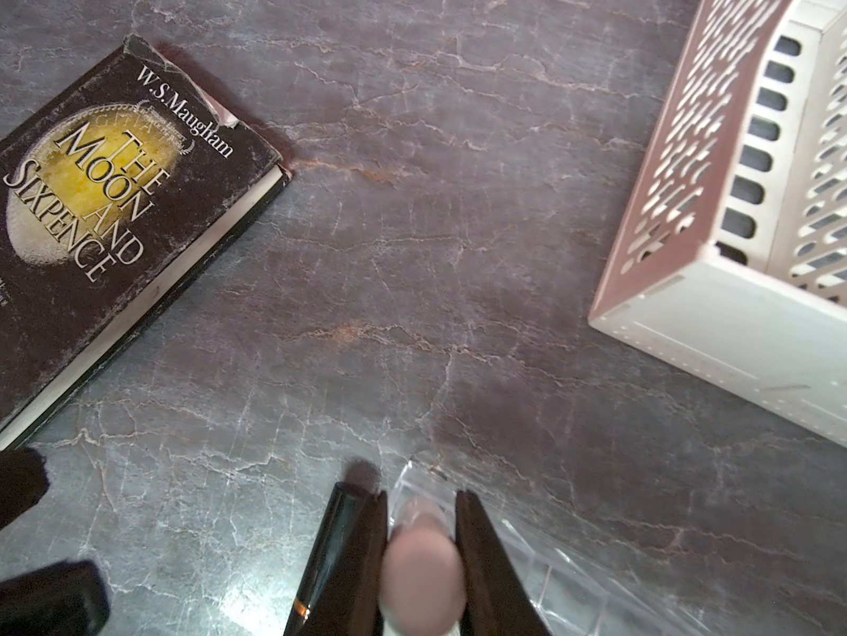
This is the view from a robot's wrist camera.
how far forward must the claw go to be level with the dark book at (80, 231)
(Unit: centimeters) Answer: 14 centimeters more.
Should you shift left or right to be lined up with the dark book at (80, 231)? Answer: From what I can see, left.
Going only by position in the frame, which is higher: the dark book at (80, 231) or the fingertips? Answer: The dark book at (80, 231) is higher in the frame.
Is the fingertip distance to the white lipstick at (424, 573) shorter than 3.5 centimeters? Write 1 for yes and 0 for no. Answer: 1
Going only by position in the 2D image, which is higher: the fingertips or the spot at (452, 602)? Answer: In the 2D image, the fingertips appear higher than the spot at (452, 602).
